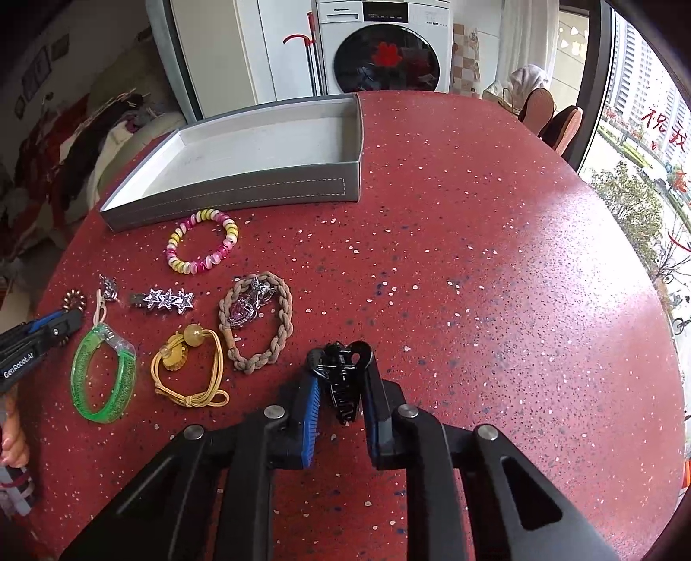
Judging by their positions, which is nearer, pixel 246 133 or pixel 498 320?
pixel 498 320

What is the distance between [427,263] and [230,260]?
13.6 centimetres

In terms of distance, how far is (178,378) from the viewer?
0.134 m

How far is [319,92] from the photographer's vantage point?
883mm

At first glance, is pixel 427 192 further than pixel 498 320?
Yes

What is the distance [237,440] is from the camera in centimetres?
6.0

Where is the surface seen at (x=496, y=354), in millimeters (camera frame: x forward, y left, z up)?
(127, -88, -33)

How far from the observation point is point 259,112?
302mm

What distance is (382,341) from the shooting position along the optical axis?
139 millimetres

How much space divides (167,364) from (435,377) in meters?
0.151

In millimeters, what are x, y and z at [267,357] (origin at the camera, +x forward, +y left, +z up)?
(133, 37, -33)

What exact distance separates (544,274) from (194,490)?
224mm

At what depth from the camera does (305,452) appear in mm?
62

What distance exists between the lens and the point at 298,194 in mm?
196

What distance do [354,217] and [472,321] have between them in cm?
11.1

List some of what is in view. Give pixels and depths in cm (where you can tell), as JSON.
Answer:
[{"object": "braided beige bracelet", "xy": [259, 319]}, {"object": "star clip", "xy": [166, 299], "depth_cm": 15.7}, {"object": "pink-and-yellow spiral bracelet", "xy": [202, 241]}, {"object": "green bangle", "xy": [104, 380]}, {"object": "yellow hair tie", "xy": [190, 370]}]

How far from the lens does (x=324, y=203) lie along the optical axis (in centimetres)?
20.4

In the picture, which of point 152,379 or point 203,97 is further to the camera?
point 203,97
